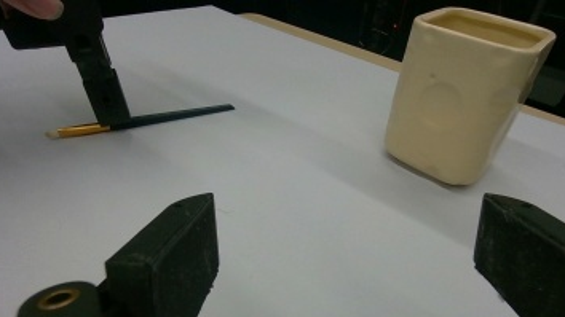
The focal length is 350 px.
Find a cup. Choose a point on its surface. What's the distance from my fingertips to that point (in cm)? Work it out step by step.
Where the fingertips would meet: at (344, 210), depth ≈ 11.2 cm
Cup: at (457, 94), depth ≈ 22.8 cm
Forward = object depth − fingertip depth = 22.8 − 11.2 = 11.6 cm
Right of the fingertips ≈ 8.4 cm
Down from the fingertips ≈ -7.0 cm
Total distance = √(forward² + right² + down²) = √(11.6² + 8.4² + (-7.0)²) = 15.9 cm
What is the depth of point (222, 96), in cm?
35.3
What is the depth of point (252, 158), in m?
0.277
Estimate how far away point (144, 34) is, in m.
0.468
